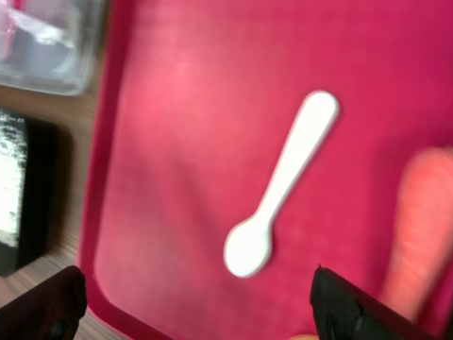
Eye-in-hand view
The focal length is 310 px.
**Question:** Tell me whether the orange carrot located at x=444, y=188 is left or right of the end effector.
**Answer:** right

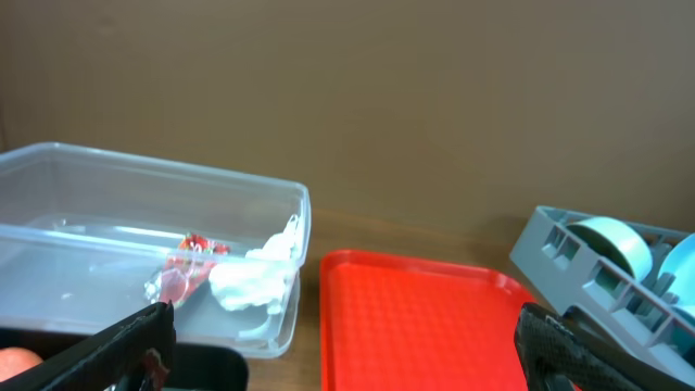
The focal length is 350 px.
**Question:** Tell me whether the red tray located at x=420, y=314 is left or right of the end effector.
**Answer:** right

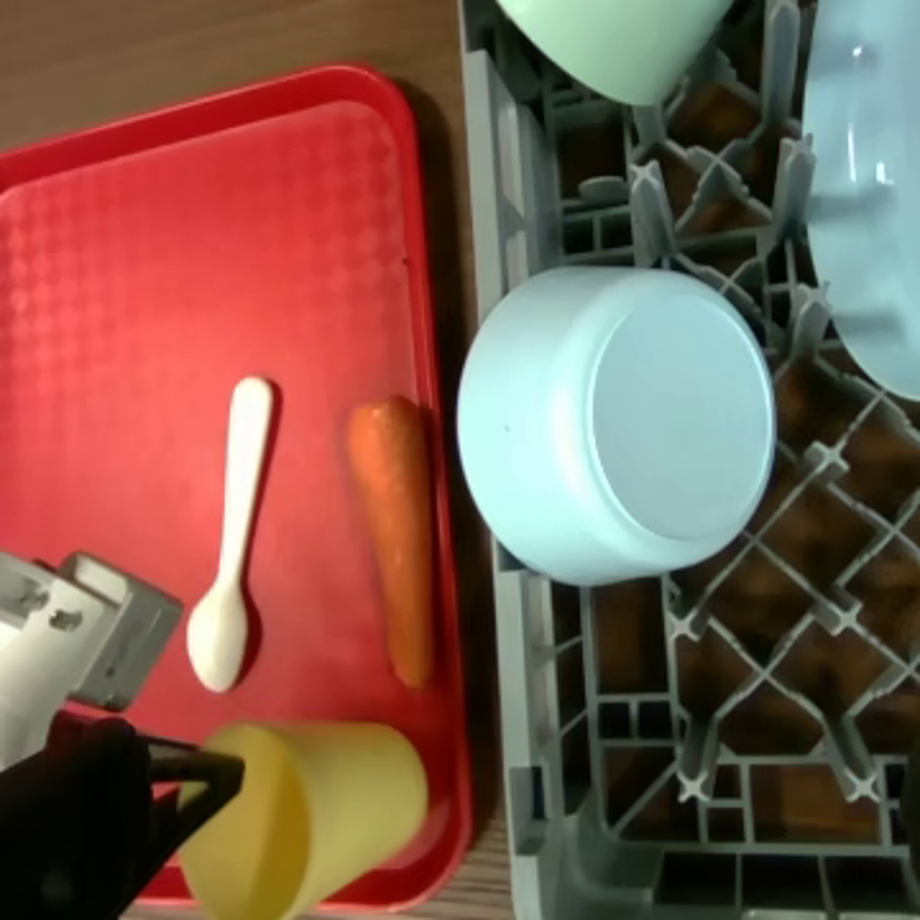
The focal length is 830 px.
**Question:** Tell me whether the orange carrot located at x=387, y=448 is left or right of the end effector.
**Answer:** left

